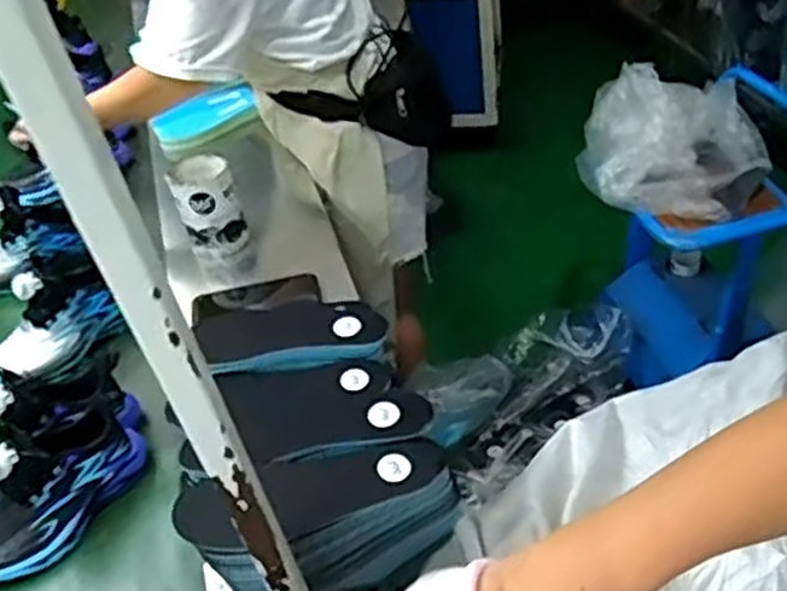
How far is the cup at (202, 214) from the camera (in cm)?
112.7
